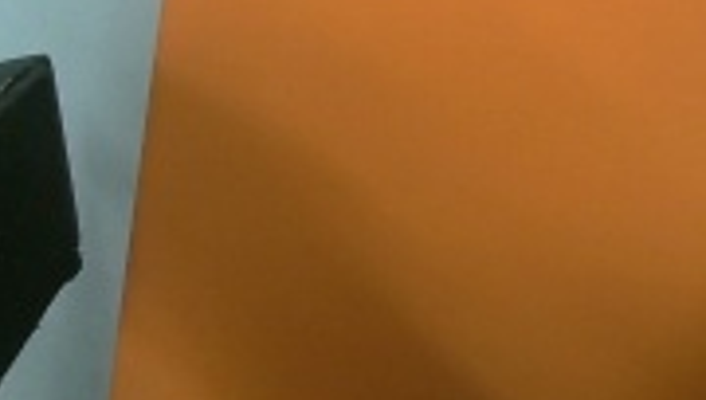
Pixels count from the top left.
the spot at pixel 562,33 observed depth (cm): 8.8
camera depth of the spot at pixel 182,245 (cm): 9.4
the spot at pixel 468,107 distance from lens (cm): 8.9
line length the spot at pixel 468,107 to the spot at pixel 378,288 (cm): 2.1
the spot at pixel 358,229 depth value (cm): 9.1
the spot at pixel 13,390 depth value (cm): 10.8
